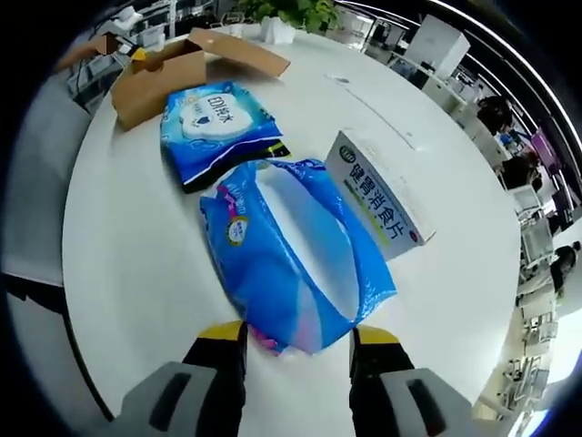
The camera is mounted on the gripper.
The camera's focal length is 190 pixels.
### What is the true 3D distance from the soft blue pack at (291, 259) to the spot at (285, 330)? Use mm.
~38 mm

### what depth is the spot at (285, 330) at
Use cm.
Close to 9.3 cm.

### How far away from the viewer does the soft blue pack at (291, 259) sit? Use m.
Its depth is about 0.093 m.

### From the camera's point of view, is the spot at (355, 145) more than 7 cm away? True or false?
True

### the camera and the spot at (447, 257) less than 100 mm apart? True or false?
False

